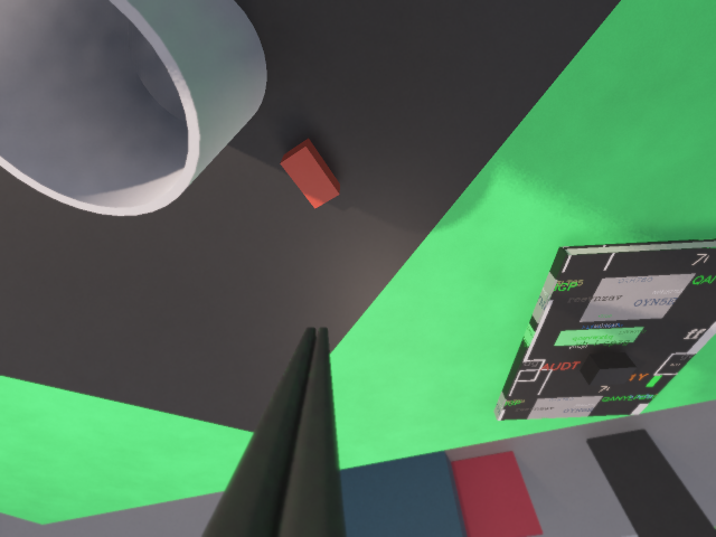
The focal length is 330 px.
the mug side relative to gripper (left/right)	left
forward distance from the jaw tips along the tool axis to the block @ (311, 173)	101 mm
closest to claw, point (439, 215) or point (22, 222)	point (439, 215)
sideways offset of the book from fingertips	right: 226 mm
